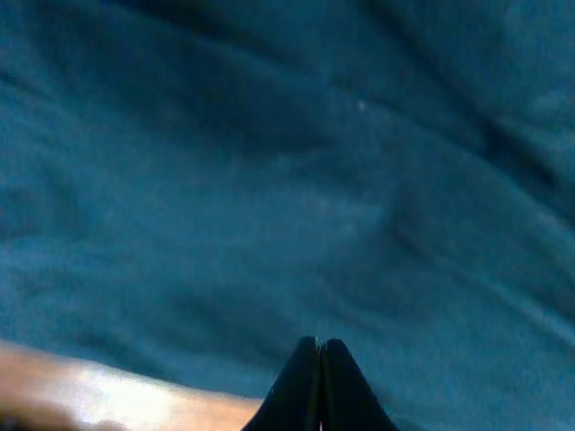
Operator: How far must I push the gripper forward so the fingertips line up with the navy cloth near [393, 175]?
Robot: Approx. 74 mm.
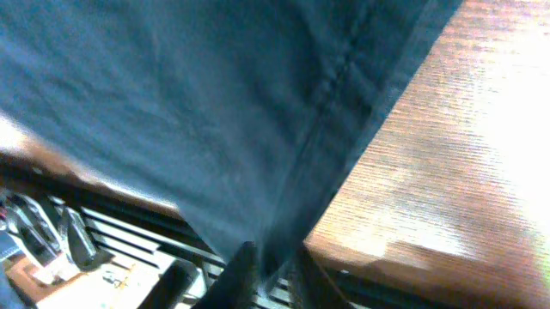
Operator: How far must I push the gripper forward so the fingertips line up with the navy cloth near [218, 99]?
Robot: Approx. 76 mm.
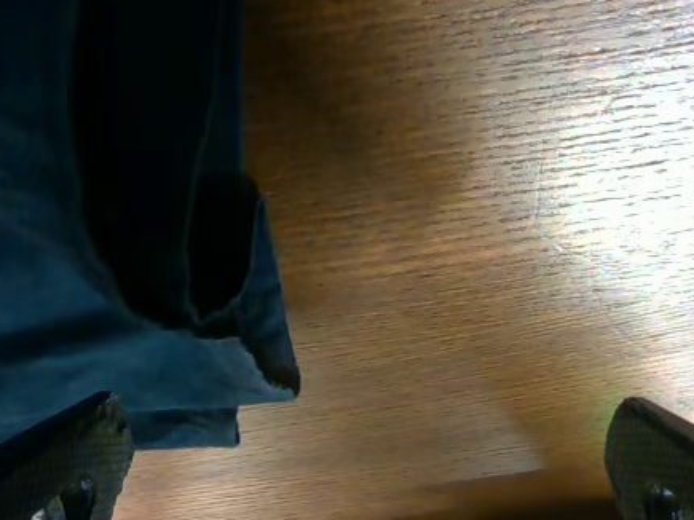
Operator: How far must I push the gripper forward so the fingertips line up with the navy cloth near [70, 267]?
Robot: Approx. 37 mm.
